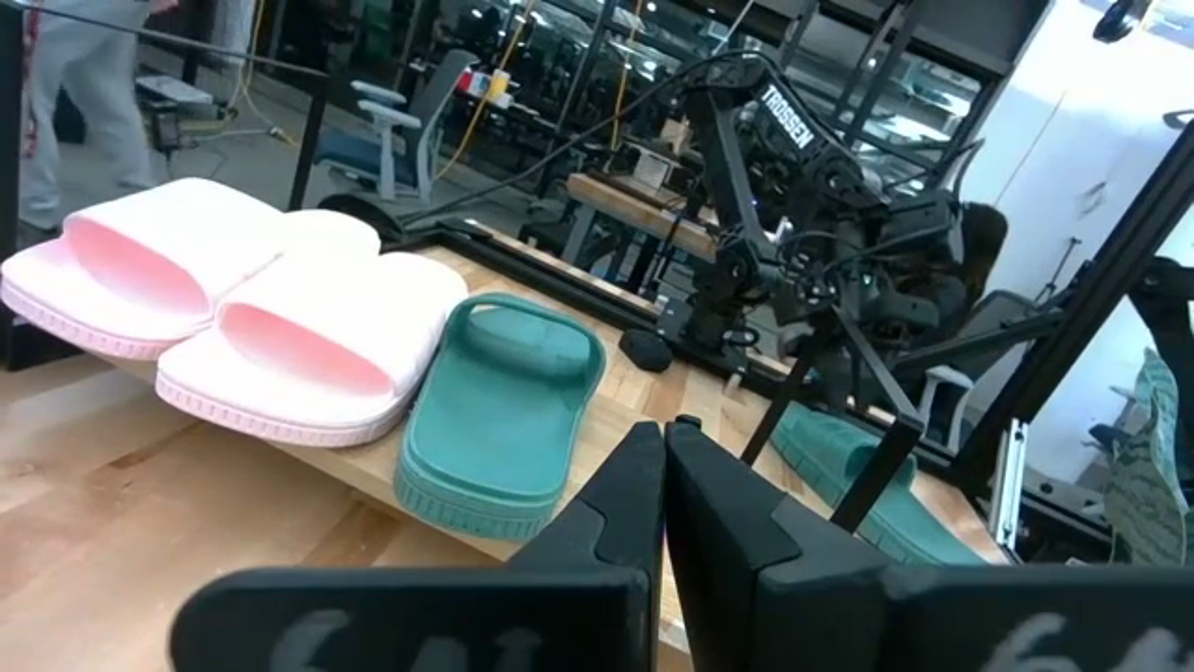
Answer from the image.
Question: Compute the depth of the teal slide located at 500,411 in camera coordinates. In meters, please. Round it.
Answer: 0.31 meters

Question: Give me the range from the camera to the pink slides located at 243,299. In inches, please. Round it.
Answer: 12 inches

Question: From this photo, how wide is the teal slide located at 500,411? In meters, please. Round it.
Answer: 0.08 meters

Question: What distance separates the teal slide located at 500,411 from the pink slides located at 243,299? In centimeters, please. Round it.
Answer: 14 centimeters

